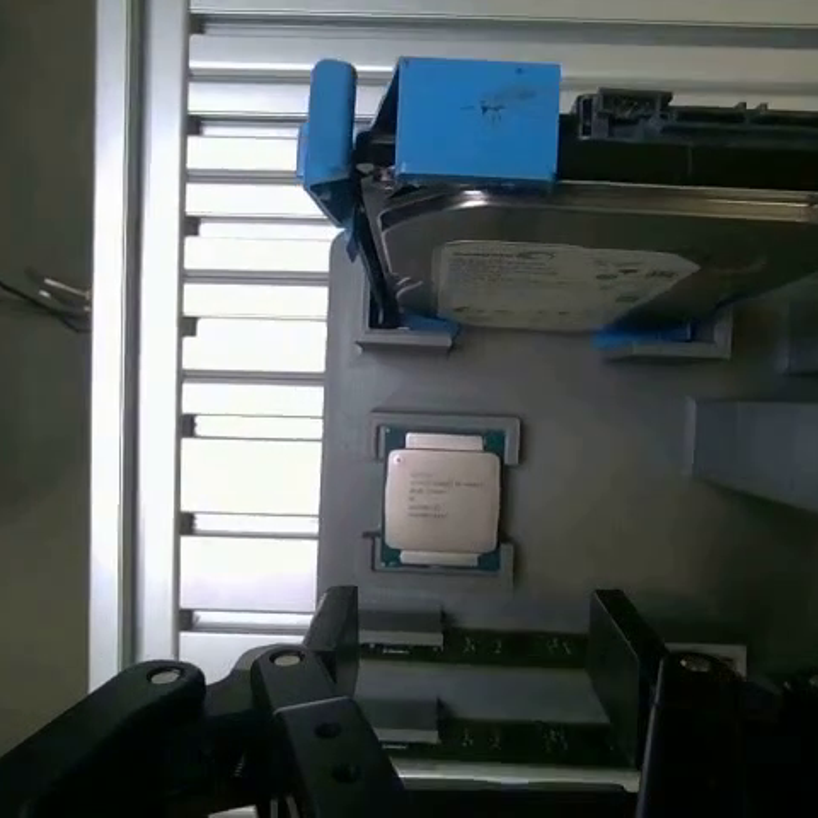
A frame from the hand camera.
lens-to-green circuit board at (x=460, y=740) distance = 25cm.
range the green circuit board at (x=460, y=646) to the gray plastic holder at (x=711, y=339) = 14cm.
